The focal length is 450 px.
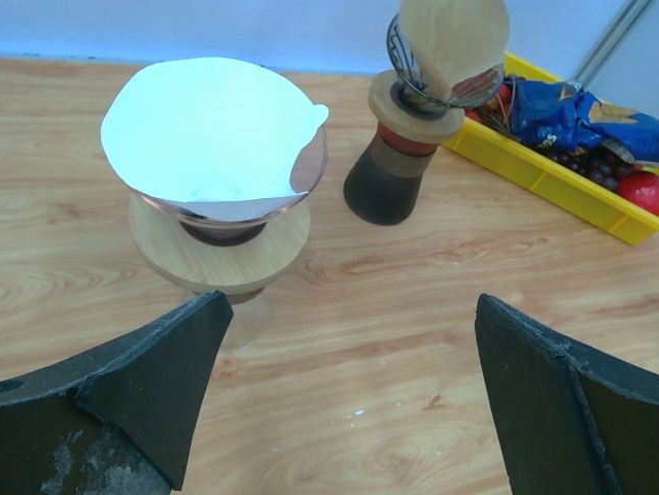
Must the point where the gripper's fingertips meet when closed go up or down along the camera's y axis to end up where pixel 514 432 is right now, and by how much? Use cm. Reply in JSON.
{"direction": "down", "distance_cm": 2.9}

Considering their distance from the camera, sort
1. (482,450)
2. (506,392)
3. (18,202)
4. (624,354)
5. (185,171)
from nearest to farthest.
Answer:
1. (506,392)
2. (185,171)
3. (482,450)
4. (18,202)
5. (624,354)

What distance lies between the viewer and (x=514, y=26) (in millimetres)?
734

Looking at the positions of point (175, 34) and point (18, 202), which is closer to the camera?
point (18, 202)

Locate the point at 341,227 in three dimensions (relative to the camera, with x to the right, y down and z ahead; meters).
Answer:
(0.014, -0.023, 0.512)

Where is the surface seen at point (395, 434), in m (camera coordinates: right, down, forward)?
(0.059, 0.165, 0.388)

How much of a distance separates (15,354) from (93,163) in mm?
215

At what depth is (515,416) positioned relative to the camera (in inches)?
4.37

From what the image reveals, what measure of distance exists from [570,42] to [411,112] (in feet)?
1.89

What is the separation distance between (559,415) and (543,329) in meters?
0.03

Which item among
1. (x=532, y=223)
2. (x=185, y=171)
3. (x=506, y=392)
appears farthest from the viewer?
(x=532, y=223)

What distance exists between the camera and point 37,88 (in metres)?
0.53

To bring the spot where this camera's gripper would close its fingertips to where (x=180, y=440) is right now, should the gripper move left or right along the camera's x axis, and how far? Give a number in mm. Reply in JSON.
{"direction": "left", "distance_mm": 44}

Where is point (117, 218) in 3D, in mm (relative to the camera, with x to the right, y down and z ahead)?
(-211, -29, 454)

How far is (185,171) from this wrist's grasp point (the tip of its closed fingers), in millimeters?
114

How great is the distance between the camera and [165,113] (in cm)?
23.3

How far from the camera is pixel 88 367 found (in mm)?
87

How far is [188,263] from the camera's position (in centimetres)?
27.7

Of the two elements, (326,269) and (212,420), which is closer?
(212,420)

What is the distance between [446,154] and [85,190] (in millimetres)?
457

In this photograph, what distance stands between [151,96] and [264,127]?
60mm

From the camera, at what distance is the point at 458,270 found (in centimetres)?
51.4

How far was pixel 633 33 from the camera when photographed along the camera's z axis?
2.487 feet

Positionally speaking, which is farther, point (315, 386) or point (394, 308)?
point (394, 308)

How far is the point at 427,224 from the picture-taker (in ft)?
1.79

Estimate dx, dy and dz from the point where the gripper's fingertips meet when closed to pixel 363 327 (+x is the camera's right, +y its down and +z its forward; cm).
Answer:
(2.9, 6.1, 29.4)

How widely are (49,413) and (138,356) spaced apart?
1.05 inches
